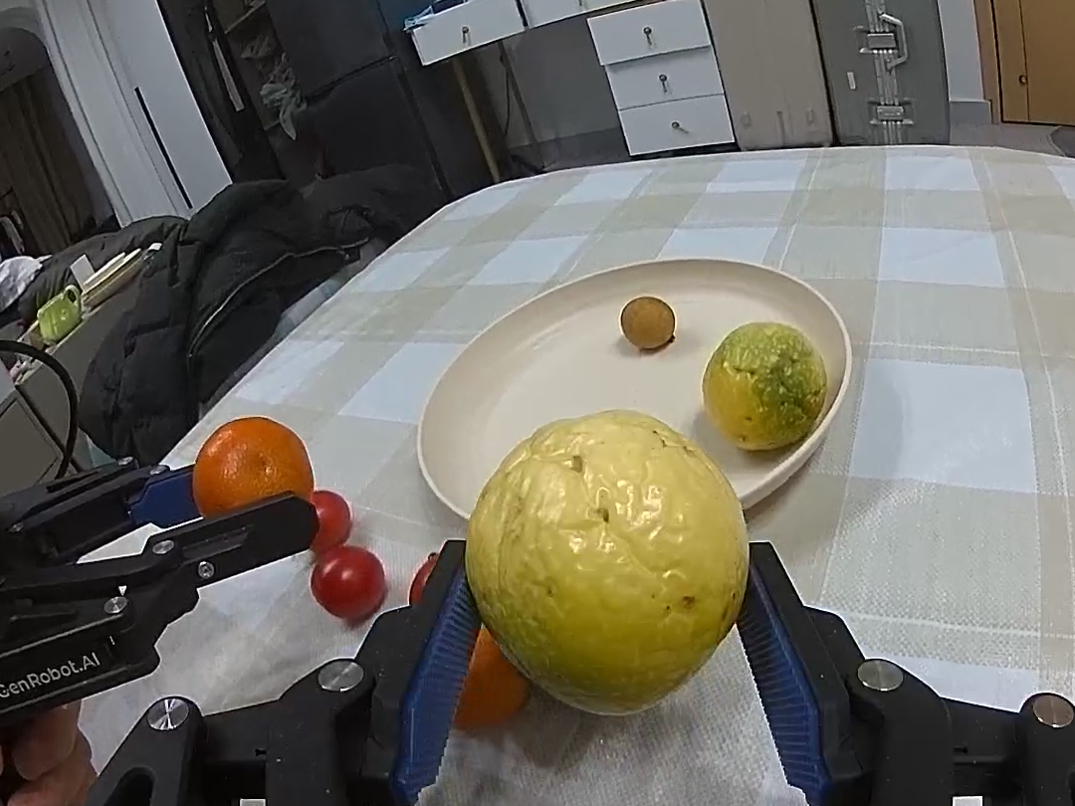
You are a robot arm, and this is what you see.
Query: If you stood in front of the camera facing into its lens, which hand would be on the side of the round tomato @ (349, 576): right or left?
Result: right
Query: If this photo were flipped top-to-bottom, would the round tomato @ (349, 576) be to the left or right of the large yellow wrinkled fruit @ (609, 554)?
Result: left
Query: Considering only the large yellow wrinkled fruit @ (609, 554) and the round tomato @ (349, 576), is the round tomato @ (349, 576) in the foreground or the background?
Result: the background
